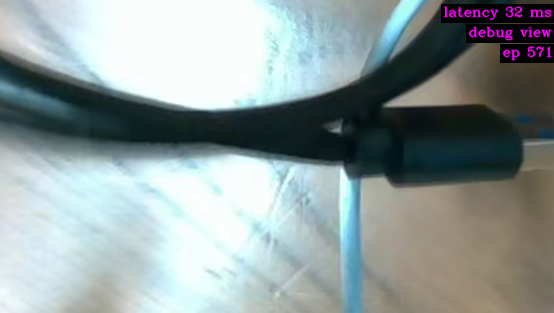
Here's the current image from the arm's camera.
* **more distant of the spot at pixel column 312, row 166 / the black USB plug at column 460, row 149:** the spot at pixel column 312, row 166
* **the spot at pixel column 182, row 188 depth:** 0.161 m
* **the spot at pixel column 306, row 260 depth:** 0.162 m
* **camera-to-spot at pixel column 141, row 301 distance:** 0.185 m
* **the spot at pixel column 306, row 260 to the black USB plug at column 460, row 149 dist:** 0.068 m
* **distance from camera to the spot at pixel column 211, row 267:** 0.172 m
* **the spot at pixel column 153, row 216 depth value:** 0.168 m
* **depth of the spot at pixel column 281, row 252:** 0.163 m
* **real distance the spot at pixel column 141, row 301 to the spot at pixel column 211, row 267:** 0.031 m
